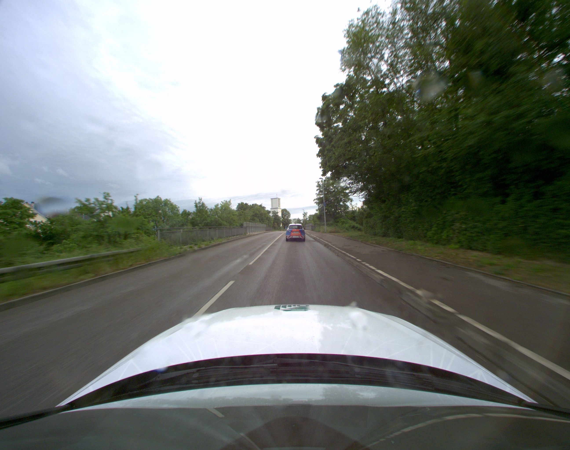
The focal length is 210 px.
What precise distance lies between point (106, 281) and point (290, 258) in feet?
20.3

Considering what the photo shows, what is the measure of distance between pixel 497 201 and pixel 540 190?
147 centimetres

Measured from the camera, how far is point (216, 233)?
19624 mm

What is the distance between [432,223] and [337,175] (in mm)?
9187

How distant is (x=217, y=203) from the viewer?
50631mm

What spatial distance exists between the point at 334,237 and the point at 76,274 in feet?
57.3

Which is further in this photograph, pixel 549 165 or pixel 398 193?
pixel 398 193

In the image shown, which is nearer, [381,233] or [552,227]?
[552,227]

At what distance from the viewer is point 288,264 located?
7.96 m

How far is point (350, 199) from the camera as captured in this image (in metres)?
40.7

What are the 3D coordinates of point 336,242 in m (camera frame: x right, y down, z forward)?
(3.27, 1.29, 14.73)

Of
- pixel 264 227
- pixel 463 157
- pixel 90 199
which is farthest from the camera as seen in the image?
pixel 264 227

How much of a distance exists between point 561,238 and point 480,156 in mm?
3099

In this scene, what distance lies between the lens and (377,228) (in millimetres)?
15696

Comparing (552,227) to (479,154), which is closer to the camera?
(552,227)

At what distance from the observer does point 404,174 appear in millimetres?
13290

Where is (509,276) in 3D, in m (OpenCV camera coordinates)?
(4.82, 1.13, 4.65)

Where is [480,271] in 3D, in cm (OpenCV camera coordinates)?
(473, 116, 527)

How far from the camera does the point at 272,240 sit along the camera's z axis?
19.5 meters

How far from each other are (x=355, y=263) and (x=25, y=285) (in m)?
8.70

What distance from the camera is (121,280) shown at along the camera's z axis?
6.08 meters

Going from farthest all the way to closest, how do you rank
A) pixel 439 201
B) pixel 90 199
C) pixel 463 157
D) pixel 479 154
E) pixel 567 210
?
pixel 90 199
pixel 439 201
pixel 463 157
pixel 479 154
pixel 567 210

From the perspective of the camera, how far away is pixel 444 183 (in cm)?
1096
